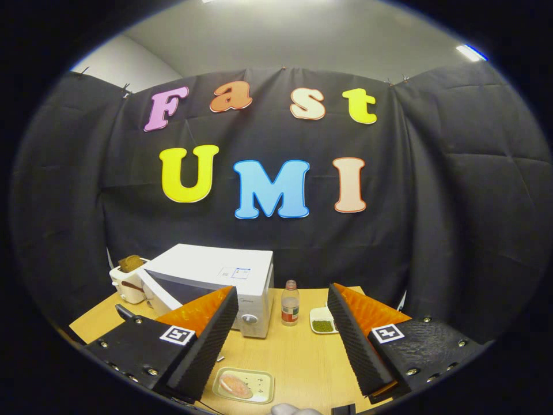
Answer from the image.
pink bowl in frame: Nope.
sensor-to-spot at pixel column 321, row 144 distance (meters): 0.841
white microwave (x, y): column 223, row 274
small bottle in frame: Yep.
